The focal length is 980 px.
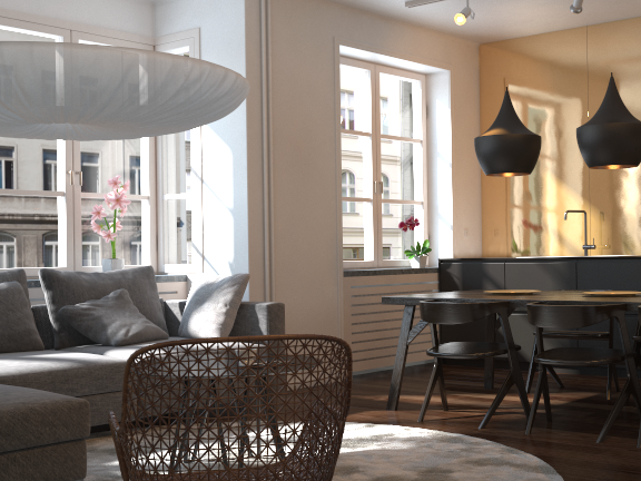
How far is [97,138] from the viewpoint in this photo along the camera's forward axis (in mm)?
4235

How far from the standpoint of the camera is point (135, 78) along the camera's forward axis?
342 cm

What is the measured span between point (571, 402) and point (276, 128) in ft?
8.83

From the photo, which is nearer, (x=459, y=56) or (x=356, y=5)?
(x=356, y=5)

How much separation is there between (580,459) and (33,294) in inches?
137

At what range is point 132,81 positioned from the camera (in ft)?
11.2

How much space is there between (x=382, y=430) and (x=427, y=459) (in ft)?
2.46

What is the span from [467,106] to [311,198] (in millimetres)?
2219

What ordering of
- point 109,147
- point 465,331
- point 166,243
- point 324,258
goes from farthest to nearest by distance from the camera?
point 109,147 > point 166,243 > point 465,331 > point 324,258

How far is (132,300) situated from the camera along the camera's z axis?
6193 millimetres

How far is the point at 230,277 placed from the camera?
6076mm

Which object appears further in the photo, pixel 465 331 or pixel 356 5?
pixel 465 331

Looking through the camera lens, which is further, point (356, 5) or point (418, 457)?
point (356, 5)

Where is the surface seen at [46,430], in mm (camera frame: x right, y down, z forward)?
(-1004, 697, 3677)

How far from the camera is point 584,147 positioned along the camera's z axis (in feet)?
17.9

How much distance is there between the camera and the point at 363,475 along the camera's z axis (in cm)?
411

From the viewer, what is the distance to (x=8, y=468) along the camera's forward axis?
3.58m

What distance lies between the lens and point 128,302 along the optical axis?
19.9 feet

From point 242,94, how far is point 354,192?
4904cm

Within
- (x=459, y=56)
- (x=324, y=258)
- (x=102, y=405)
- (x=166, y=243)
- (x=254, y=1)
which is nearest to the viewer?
(x=102, y=405)

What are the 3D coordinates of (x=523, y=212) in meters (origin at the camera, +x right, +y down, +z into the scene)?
(1.76, -0.25, 8.42)

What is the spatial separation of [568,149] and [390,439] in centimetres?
406

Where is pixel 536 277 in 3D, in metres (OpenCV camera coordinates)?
(1.68, 0.29, 7.54)
